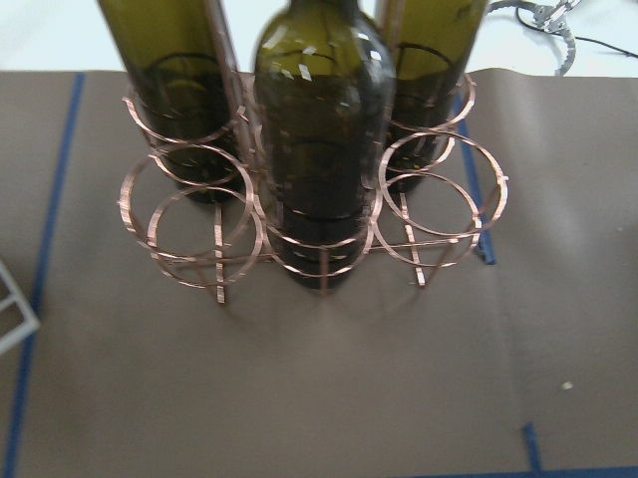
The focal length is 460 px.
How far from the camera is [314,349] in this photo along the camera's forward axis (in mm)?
418

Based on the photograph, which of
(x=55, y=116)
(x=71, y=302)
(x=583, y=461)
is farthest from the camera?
(x=55, y=116)

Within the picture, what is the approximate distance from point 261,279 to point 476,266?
20.4cm

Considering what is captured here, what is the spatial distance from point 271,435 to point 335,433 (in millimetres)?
54

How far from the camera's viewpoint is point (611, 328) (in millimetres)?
406

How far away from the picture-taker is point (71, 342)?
0.436m

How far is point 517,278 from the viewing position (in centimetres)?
43.0

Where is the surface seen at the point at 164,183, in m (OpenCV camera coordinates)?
(-0.167, -0.063, 0.500)

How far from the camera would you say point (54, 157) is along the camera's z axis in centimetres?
52.4

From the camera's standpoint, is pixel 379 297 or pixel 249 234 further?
pixel 249 234

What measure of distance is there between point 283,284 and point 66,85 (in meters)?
0.382

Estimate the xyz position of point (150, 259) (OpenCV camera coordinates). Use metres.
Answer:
(-0.170, 0.018, 0.464)

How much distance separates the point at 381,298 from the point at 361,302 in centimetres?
1.9

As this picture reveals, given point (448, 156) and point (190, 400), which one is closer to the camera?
point (190, 400)

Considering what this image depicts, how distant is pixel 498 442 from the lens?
37.6 cm

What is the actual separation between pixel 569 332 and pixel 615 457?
0.102 meters

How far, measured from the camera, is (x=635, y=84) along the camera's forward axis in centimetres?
51.0

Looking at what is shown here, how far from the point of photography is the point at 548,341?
1.331 feet

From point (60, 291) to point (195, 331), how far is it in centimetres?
14.7

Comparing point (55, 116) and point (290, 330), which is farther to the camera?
point (55, 116)

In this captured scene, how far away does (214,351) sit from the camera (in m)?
0.424

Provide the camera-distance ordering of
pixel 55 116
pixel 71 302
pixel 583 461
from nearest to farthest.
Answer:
1. pixel 583 461
2. pixel 71 302
3. pixel 55 116

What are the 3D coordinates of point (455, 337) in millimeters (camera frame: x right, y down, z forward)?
(121, 85, 413)
